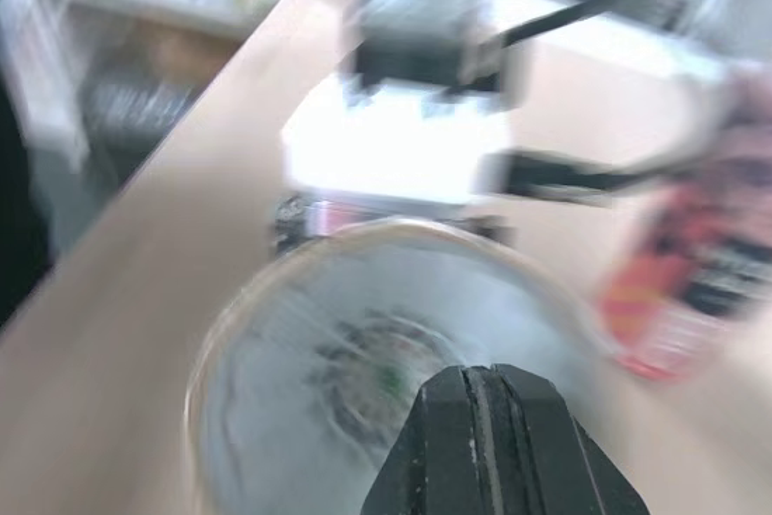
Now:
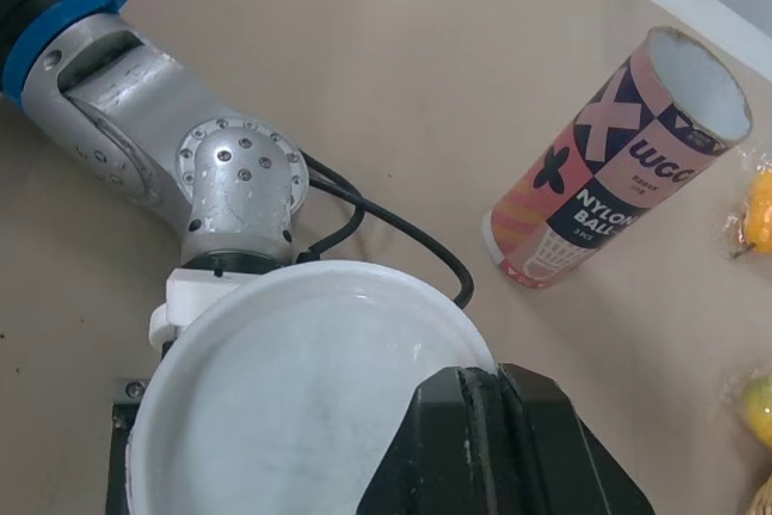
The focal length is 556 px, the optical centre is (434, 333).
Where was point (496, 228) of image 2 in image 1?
[610, 318]
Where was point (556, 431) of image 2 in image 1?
on the gripper
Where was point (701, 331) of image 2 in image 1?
out of view
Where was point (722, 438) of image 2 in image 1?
out of view
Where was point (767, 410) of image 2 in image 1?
out of view
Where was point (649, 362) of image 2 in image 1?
out of view
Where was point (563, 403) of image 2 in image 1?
on the gripper
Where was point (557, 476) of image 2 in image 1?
on the gripper
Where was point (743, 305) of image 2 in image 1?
out of view
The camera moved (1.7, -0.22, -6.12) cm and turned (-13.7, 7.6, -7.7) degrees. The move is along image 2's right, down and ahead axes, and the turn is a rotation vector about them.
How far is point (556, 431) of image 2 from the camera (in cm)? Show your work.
Same point in image 1: it moves with the camera, so can't triangulate
Depth by eye: about 7.0 cm
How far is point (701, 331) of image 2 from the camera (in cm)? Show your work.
Same point in image 1: out of view, so can't triangulate
Depth by eye: about 42.0 cm
